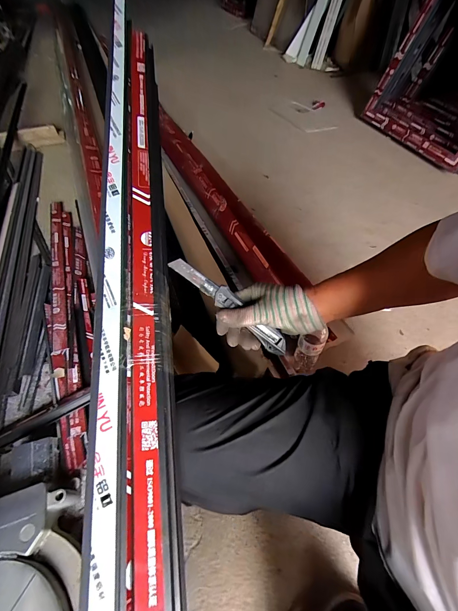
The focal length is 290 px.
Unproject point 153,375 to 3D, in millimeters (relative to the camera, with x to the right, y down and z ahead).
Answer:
(-80, 74, 309)

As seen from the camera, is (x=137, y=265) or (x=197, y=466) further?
(x=137, y=265)

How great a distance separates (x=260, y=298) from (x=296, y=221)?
893mm

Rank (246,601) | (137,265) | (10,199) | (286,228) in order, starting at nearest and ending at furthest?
1. (137,265)
2. (246,601)
3. (286,228)
4. (10,199)

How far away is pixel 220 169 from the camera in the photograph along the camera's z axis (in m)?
1.813

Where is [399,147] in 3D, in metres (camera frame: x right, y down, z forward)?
(0.900, -0.833, 1.540)

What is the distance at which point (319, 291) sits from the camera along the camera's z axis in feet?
1.256

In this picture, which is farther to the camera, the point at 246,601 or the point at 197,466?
the point at 246,601

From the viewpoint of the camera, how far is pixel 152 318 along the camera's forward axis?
1.095ft

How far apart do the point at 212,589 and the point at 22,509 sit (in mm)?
388

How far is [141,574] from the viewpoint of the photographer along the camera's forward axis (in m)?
0.244

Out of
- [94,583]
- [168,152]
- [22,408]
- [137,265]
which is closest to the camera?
[94,583]

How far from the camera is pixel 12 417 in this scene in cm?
73.5

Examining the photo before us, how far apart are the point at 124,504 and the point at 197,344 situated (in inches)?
20.72

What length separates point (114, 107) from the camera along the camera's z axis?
476mm

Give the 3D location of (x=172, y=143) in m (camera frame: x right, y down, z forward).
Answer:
(-0.315, -0.901, 1.626)

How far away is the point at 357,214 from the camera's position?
1425 mm

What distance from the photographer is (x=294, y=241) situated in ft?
3.783

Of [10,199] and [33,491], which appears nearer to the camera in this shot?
[33,491]

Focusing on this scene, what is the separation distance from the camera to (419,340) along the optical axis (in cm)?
86.9

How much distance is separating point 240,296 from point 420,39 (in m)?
2.025

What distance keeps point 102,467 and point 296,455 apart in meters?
0.202

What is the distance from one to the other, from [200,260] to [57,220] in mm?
661
